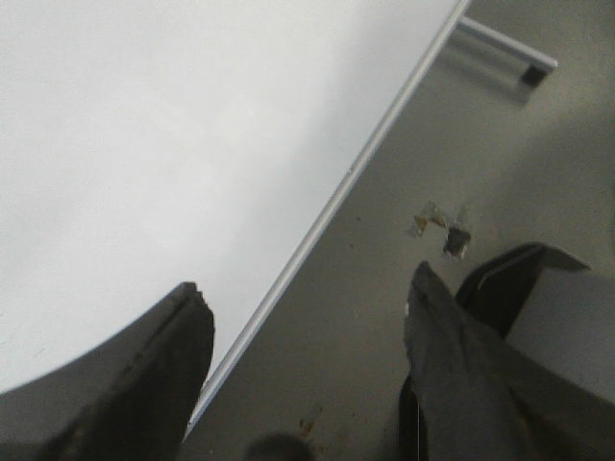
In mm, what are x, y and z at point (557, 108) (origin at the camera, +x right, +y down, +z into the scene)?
(601, -244, 1145)

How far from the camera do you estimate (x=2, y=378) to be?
309 millimetres

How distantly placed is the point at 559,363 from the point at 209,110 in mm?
621

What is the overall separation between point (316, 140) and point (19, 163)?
0.771 ft

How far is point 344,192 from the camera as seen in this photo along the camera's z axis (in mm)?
473

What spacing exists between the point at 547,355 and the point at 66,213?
27.33 inches

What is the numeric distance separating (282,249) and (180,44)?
20.4 cm

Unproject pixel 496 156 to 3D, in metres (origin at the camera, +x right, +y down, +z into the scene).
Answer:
(0.449, -0.127, 1.132)

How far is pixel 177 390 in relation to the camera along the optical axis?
0.094 m

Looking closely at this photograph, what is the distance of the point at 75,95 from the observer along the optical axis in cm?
28.4

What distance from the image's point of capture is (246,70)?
35.8cm

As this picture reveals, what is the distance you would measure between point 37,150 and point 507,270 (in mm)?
891

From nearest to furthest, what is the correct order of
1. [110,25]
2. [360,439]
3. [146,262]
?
[110,25], [146,262], [360,439]

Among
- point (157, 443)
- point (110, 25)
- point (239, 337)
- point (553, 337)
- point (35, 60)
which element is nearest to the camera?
point (157, 443)

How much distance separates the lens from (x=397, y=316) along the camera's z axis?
3.492 ft

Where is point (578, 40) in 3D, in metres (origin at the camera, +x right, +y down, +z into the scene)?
(0.671, -0.418, 1.178)

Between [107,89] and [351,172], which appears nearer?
[107,89]

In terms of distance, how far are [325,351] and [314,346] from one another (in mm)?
26

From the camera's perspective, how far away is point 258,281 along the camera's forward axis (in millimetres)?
435

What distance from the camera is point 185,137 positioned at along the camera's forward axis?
1.120 feet

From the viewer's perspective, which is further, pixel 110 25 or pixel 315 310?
pixel 315 310

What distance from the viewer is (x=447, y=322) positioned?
3.87 inches

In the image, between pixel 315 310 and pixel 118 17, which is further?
pixel 315 310
